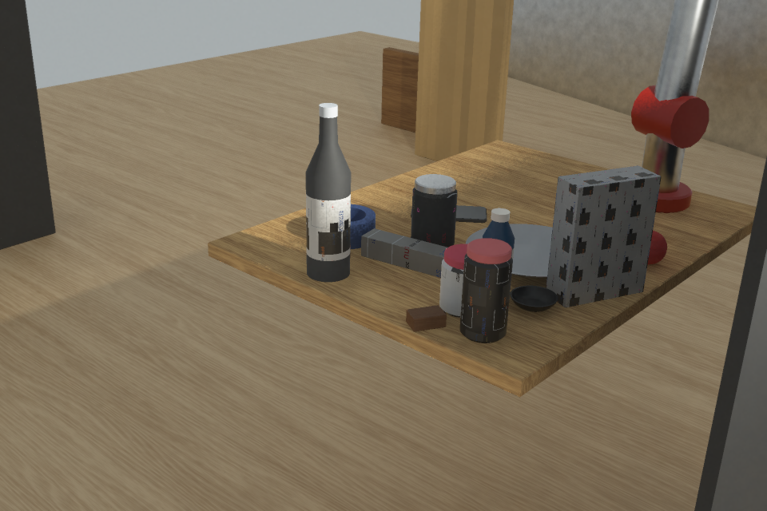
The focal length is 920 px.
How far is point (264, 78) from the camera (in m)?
6.097
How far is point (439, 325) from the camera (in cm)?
143.5
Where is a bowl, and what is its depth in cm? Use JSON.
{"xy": [534, 298], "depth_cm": 153.1}
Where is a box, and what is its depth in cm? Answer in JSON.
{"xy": [602, 234], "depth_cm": 148.2}
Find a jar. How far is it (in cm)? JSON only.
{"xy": [486, 290], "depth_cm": 135.4}
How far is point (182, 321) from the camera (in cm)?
299.7
